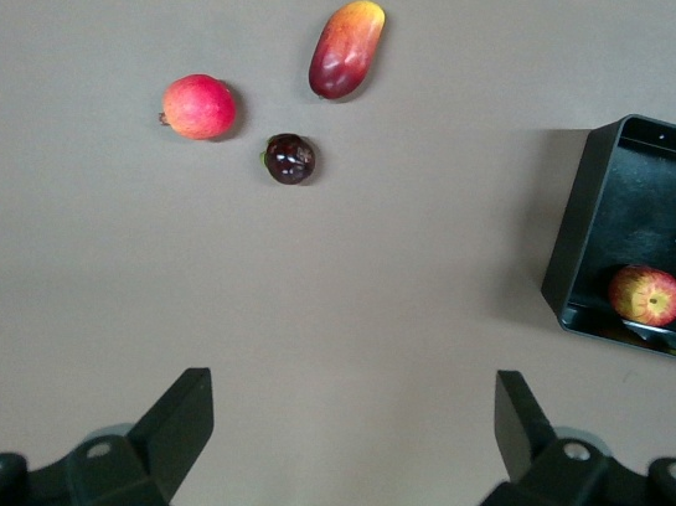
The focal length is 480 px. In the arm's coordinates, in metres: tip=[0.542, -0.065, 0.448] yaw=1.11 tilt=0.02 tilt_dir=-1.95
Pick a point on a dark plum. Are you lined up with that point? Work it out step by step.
Dark plum: at (289, 158)
Going straight down, the gripper lands at: (383, 230)
Error right in the image ≈ -0.106 m
Error up in the image ≈ 0.092 m
Image right, in the arm's axes = (cos(yaw), sin(yaw)) = (cos(1.11), sin(1.11)) = (0.445, 0.896)
Image up, in the arm's axes = (-sin(yaw), cos(yaw)) = (-0.896, 0.445)
Move = error right × image right + error up × image up = -0.106 × (0.445, 0.896) + 0.092 × (-0.896, 0.445) = (-0.130, -0.054) m
Target = tip + move = (0.542, -0.065) + (-0.130, -0.054) = (0.412, -0.119) m
Length of the move = √((-0.130)² + (-0.054)²) = 0.141 m
Lined up (within 0.02 m)? 0.141 ≥ 0.02, so no
